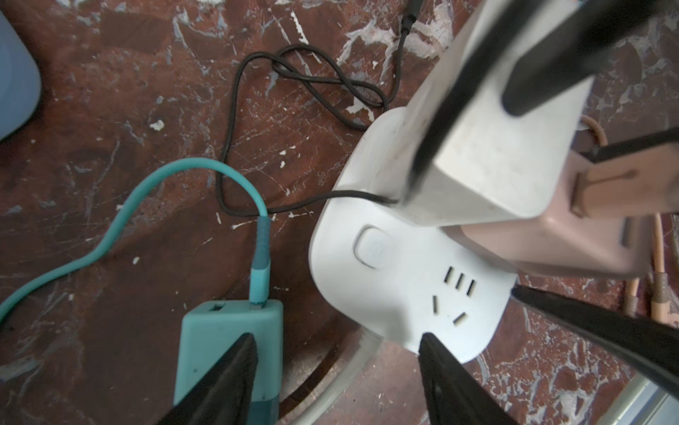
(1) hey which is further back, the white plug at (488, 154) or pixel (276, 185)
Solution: pixel (276, 185)
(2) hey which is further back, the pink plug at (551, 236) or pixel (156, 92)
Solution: pixel (156, 92)
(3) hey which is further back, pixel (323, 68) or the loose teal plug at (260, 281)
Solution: pixel (323, 68)
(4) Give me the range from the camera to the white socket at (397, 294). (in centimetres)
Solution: roughly 10.6 centimetres
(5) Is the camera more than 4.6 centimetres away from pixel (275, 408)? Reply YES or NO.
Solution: YES
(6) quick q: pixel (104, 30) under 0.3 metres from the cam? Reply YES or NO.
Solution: YES
